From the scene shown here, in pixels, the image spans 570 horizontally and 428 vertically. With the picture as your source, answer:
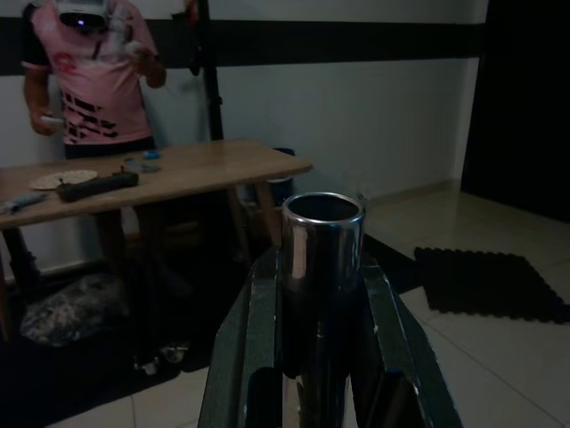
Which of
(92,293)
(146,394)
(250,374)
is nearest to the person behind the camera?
(250,374)

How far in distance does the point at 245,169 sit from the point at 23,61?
0.84 metres

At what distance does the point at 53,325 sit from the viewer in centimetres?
119.2

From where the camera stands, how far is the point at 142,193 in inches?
32.84

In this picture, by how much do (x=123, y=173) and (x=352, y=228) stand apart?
35.66 inches

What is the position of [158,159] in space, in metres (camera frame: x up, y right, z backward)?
(0.176, -0.398, -1.130)

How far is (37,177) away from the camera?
971mm

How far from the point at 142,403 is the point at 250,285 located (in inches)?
44.15

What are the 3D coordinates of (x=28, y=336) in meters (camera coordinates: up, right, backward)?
(-0.414, -0.862, -1.188)

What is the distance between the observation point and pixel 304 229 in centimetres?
7.2

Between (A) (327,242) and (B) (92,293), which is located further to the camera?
(B) (92,293)

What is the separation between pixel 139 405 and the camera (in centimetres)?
98.9

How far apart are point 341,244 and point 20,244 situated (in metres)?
1.59

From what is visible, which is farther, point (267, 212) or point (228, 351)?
point (267, 212)

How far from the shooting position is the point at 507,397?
0.94m

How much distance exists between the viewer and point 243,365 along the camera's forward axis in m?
0.06

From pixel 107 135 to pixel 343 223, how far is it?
1.30m

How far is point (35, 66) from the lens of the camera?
3.730 ft

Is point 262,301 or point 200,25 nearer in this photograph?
point 262,301

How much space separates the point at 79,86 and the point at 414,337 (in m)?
1.32

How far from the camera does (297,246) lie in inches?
2.91

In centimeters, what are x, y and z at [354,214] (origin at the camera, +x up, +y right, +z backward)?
(0.0, 1.6, -7.9)

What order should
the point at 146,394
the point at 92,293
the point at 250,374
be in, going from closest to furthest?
1. the point at 250,374
2. the point at 146,394
3. the point at 92,293
